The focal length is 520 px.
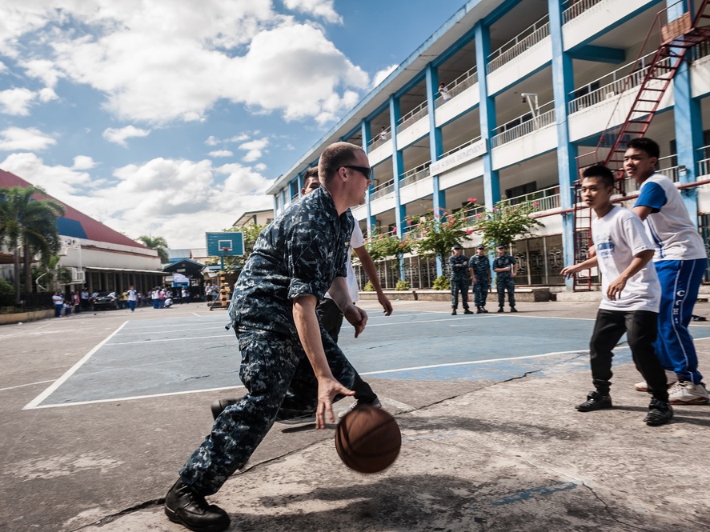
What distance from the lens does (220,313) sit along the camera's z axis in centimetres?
2293

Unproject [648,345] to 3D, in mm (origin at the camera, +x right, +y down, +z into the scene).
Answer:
(1831, 495, 3324)

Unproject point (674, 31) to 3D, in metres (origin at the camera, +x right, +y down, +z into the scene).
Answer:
(8.72, -6.41, 14.58)

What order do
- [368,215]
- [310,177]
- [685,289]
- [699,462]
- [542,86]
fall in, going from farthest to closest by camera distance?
[368,215] > [542,86] > [310,177] > [685,289] > [699,462]

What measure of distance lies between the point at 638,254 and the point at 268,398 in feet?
8.19

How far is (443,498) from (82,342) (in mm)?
10970

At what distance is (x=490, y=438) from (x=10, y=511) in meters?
2.45

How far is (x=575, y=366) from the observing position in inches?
201

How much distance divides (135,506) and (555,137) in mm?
20462

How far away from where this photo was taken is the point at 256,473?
8.86ft

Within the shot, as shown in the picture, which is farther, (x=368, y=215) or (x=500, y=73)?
(x=368, y=215)

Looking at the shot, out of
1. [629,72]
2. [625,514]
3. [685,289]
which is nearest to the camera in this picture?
[625,514]

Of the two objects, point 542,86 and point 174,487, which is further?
point 542,86

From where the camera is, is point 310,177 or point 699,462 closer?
point 699,462

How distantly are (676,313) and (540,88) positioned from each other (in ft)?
70.0

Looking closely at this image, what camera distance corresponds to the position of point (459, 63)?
27.5m

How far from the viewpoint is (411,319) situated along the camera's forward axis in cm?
1266

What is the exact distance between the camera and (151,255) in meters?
59.9

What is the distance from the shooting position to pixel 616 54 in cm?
1936

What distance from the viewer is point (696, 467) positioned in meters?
2.50

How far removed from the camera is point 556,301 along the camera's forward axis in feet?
57.4

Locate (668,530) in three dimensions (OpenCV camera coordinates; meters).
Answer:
(1.13, 0.96, 1.93)

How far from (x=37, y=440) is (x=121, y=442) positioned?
660 millimetres
